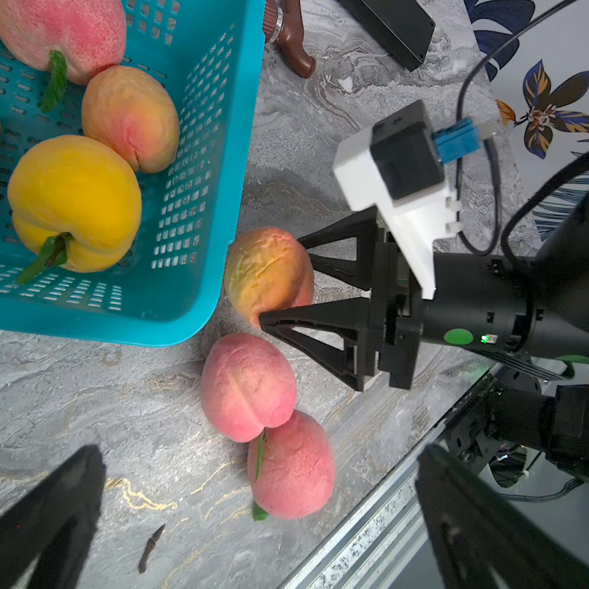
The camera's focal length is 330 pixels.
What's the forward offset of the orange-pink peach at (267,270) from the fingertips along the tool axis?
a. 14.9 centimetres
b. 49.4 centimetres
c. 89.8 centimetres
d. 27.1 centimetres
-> a.
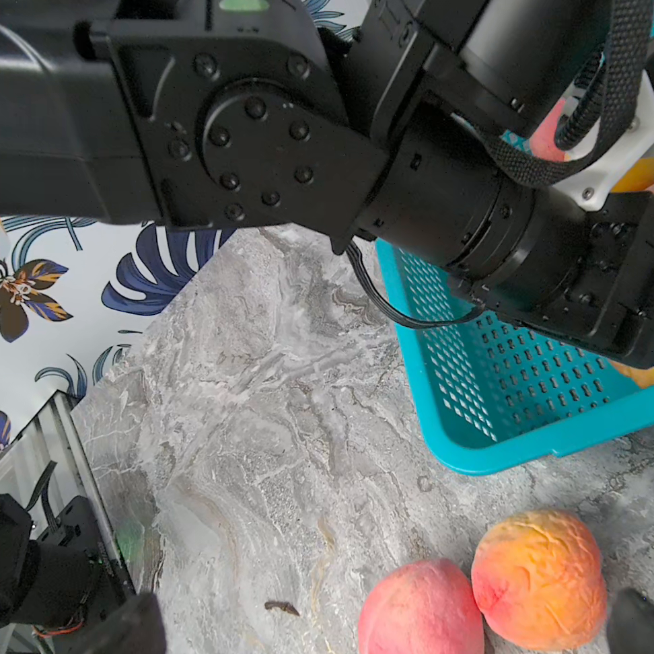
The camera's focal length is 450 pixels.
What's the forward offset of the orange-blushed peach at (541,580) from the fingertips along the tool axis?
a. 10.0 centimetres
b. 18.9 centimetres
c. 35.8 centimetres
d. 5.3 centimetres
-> a.
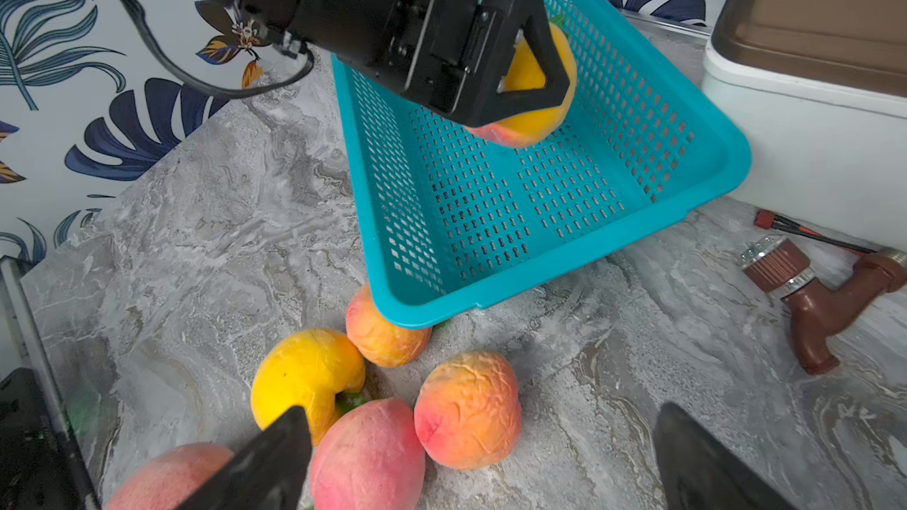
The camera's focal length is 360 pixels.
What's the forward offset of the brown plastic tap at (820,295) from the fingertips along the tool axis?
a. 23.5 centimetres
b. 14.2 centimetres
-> b.
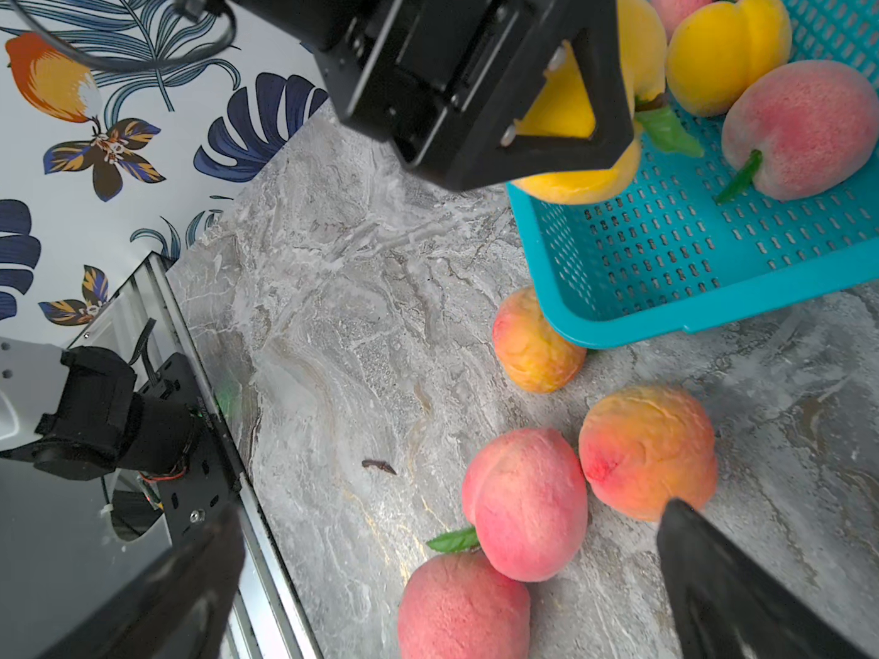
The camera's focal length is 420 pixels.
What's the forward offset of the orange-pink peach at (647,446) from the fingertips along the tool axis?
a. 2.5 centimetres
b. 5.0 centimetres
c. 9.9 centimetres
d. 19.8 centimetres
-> c.
